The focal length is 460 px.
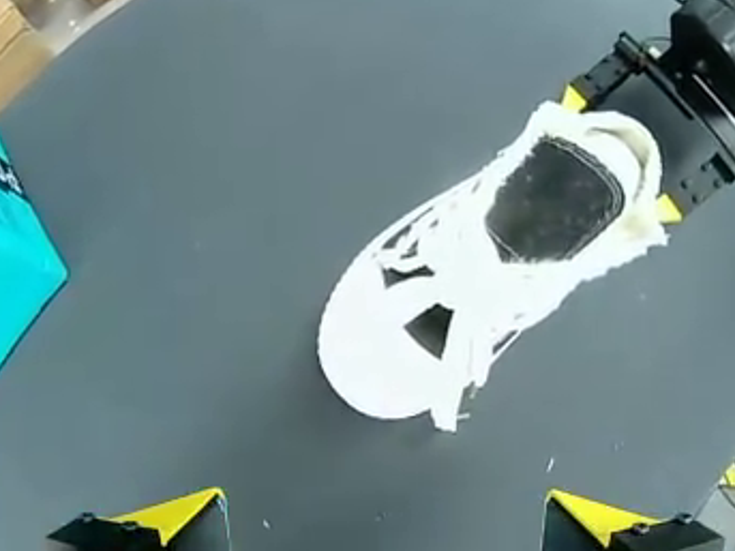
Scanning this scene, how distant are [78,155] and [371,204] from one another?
248mm

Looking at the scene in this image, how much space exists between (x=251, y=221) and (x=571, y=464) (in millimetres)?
262

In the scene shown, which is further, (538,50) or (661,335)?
(538,50)

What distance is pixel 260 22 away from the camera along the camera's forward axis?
34.1 cm

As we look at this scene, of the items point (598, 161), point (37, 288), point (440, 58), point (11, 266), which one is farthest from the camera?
point (440, 58)

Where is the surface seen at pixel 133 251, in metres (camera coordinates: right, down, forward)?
(-0.163, -0.021, 0.288)

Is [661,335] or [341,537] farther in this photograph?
[661,335]

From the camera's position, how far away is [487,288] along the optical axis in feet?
0.64

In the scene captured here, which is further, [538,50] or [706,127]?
[538,50]

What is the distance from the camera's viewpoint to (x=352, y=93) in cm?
31.8

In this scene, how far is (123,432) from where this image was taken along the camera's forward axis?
257 mm

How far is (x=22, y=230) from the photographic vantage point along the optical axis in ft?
0.81

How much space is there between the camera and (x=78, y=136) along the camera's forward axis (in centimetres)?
31.6

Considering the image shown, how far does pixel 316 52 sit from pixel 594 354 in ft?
1.00

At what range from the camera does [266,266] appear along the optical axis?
11.17 inches

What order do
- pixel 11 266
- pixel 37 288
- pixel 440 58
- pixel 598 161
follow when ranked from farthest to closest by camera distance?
pixel 440 58 → pixel 37 288 → pixel 11 266 → pixel 598 161

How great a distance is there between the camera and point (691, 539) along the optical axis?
5.5 cm

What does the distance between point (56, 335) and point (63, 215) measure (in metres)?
0.09

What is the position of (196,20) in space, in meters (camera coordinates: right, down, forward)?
(-0.155, -0.237, 0.345)

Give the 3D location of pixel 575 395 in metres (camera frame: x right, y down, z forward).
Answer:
(0.134, 0.074, 0.262)

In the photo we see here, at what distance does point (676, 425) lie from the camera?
256 millimetres

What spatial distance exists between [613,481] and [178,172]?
37.1 centimetres

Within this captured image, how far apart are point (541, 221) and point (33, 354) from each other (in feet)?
1.14
